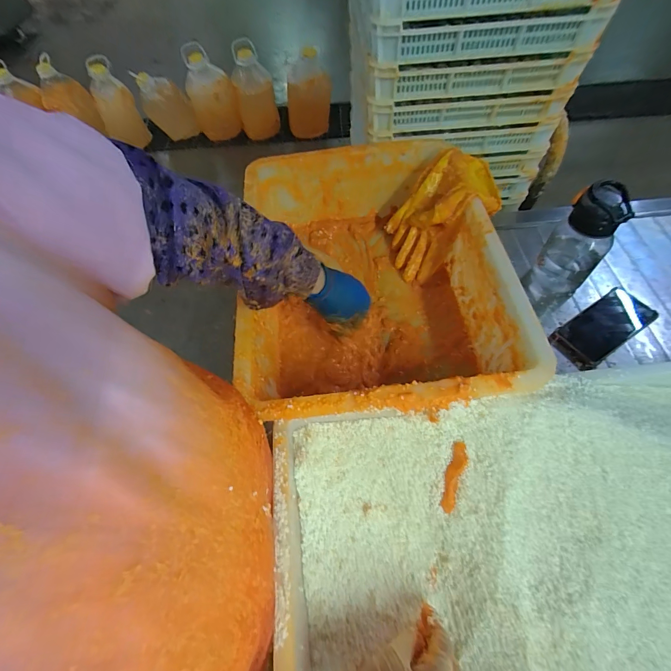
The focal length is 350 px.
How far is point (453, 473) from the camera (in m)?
0.434
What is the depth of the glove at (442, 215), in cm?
69.3
